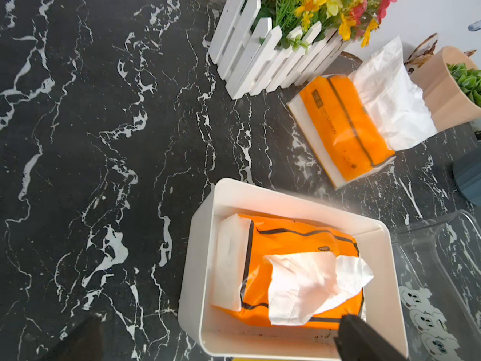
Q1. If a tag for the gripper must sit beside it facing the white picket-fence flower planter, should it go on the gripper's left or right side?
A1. right

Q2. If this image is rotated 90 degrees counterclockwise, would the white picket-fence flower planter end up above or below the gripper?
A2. above

